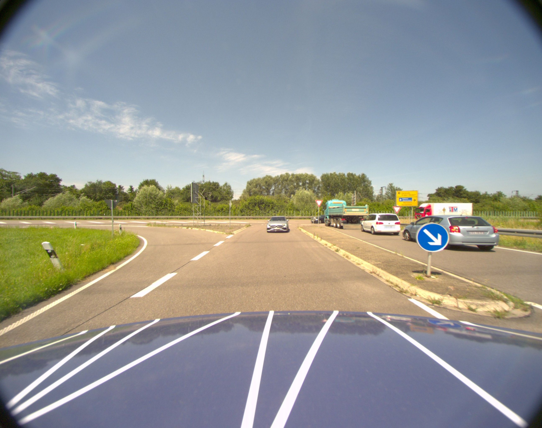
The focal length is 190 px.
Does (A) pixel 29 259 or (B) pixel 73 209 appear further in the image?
(B) pixel 73 209

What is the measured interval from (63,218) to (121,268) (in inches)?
2030

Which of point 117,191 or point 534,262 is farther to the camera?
point 117,191

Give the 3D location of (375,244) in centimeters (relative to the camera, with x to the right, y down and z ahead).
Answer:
(560, 154, 1028)

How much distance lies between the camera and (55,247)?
11756 millimetres

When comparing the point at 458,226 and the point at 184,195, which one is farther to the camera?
the point at 184,195

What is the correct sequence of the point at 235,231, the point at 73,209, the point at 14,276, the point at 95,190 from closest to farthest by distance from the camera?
the point at 14,276 < the point at 235,231 < the point at 73,209 < the point at 95,190

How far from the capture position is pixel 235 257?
7624 millimetres

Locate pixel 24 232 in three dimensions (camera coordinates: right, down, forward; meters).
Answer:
(-26.42, 1.69, 20.31)

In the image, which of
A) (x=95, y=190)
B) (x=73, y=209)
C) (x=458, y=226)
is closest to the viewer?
(x=458, y=226)

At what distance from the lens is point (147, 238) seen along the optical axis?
14328 mm

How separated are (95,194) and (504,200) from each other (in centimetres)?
12770

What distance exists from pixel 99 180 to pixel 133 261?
85456 millimetres

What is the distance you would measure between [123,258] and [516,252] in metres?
15.9

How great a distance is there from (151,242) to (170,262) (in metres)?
6.86

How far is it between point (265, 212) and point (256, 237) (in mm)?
29734

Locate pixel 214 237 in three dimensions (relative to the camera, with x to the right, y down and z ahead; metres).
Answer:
(-4.27, 1.57, 14.16)

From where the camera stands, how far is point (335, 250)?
7.84m

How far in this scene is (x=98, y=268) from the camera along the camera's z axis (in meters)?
5.81

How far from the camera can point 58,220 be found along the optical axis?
121 feet

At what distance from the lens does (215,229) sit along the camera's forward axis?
63.1ft

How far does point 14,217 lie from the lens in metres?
37.4

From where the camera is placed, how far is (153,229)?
21.3 m
